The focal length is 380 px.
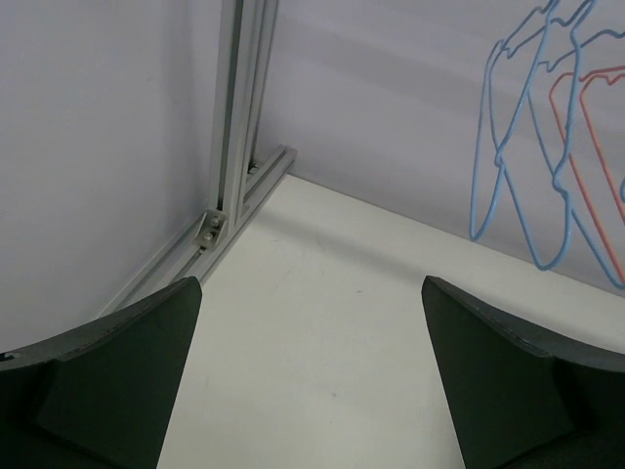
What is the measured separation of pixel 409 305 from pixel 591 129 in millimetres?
440

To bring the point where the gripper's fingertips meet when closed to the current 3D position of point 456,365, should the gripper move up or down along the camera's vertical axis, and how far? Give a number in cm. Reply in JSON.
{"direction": "down", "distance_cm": 2.1}

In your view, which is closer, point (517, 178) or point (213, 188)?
point (213, 188)

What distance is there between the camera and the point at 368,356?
0.52 metres

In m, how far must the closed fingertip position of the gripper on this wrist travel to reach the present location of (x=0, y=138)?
0.29

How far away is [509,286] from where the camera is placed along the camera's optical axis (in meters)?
0.71

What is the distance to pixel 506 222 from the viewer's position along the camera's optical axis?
31.30 inches

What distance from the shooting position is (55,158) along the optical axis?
0.35 meters

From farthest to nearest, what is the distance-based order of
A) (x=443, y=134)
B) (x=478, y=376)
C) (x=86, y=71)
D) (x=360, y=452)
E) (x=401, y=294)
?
(x=443, y=134)
(x=401, y=294)
(x=360, y=452)
(x=86, y=71)
(x=478, y=376)

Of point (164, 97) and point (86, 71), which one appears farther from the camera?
point (164, 97)

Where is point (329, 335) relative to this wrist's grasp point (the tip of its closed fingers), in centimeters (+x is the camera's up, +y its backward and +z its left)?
(-11.3, -37.7, -2.2)

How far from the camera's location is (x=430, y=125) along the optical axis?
722 millimetres

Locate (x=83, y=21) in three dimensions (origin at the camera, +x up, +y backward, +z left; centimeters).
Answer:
(18.8, -32.4, 19.8)

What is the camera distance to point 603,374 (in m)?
0.06

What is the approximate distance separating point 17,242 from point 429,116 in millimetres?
652

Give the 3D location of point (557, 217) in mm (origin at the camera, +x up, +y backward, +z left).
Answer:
(46, -760, -485)

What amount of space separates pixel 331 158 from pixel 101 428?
771mm

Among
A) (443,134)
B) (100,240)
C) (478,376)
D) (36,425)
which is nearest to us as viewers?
(36,425)

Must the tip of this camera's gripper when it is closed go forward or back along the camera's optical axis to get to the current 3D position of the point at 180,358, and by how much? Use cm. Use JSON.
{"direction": "back", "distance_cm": 2.1}

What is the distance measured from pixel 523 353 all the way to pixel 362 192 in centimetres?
78.1

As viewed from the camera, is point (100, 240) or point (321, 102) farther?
point (321, 102)

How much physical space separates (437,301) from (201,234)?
46.4cm

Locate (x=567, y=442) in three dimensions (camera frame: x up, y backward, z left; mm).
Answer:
(-35, -66, -44)

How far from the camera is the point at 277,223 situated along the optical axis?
689mm

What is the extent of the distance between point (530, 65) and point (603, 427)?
71.7 centimetres

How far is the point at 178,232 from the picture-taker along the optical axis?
2.149ft

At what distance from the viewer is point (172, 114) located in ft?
1.69
